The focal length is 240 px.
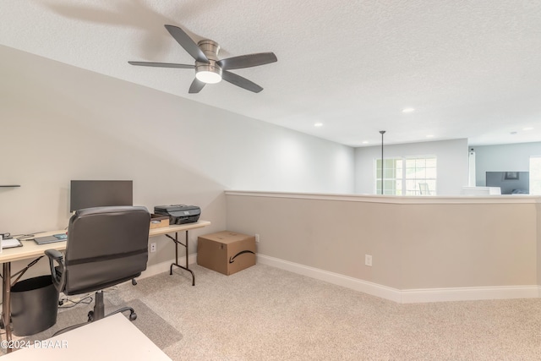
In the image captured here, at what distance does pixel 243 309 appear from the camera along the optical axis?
2354mm

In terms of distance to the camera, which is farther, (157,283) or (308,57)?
(157,283)

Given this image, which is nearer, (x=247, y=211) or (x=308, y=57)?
(x=308, y=57)

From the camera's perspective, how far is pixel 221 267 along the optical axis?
10.5 ft

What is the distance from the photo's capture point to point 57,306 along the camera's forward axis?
206 cm

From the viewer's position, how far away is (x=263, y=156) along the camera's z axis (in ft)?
15.8

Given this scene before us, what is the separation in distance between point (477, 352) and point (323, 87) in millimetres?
2867

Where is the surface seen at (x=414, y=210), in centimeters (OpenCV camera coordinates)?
(146, 30, 248)

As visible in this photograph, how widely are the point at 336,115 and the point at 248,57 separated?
9.23 ft

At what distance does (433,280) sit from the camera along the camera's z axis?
2514mm

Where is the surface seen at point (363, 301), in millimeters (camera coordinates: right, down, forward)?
(956, 1237, 2496)

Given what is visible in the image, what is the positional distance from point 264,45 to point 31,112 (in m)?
2.29

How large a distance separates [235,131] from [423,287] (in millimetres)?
3405

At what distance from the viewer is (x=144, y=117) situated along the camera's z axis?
121 inches

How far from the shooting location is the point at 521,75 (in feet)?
8.68

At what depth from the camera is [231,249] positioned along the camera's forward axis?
126 inches

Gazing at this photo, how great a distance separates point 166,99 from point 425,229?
347cm

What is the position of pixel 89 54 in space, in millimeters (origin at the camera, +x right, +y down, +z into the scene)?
(-1710, -1188, 2301)

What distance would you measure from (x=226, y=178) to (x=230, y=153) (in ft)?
1.43

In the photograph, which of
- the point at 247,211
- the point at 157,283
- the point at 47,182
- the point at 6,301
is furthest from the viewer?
the point at 247,211

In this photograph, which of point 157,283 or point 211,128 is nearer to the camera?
point 157,283

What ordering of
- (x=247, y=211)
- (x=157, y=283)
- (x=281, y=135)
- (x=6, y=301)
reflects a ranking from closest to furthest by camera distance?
1. (x=6, y=301)
2. (x=157, y=283)
3. (x=247, y=211)
4. (x=281, y=135)

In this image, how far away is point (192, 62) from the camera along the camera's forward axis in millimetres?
2482
